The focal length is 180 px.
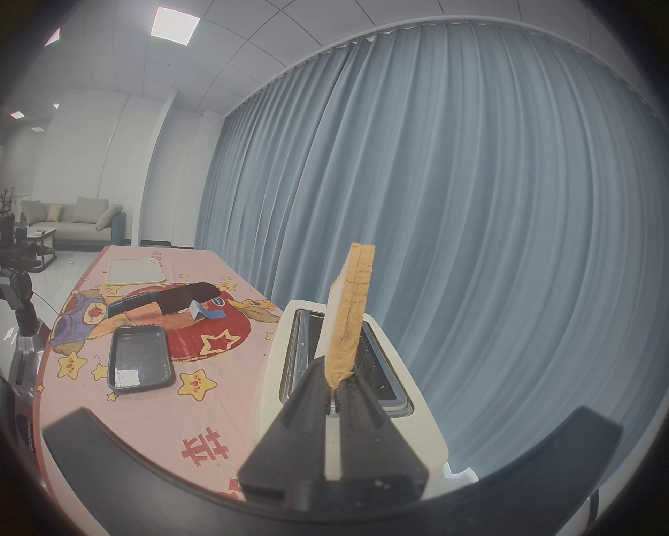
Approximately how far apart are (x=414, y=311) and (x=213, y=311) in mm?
743

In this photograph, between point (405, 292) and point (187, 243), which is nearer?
point (405, 292)

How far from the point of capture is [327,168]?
3.164 feet

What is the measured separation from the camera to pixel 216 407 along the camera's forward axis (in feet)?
0.60

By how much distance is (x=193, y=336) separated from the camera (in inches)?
11.60

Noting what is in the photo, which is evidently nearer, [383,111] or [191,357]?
[191,357]

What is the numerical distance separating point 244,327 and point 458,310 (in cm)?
77.2

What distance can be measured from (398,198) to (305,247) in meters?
0.60

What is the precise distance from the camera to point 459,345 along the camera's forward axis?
64.3 centimetres

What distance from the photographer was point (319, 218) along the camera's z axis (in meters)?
1.01

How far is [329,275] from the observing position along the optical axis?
38.22 inches

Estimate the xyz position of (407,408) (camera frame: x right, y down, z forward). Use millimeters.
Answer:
(52, 101, 105)

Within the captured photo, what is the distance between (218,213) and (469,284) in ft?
9.16

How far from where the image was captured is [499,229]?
544 mm

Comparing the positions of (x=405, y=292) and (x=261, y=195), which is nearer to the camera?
(x=405, y=292)

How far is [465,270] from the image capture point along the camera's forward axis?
0.63 meters

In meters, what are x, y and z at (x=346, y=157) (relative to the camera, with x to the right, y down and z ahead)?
(0.066, -0.623, 0.926)
